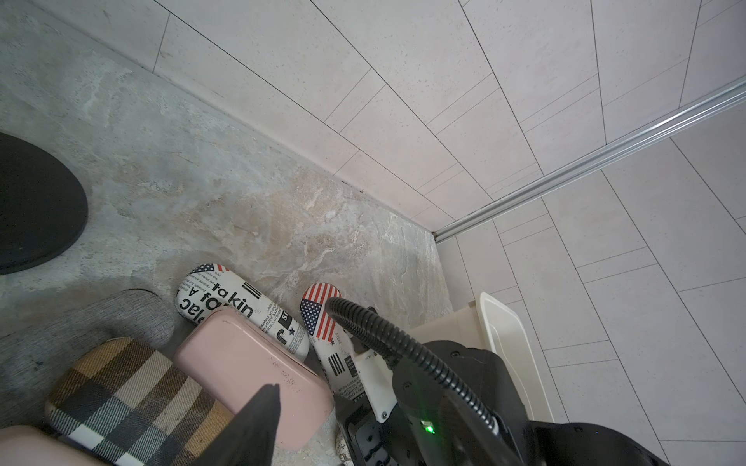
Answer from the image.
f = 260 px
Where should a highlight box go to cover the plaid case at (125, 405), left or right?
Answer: left
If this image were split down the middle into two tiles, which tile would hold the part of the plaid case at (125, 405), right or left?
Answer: left
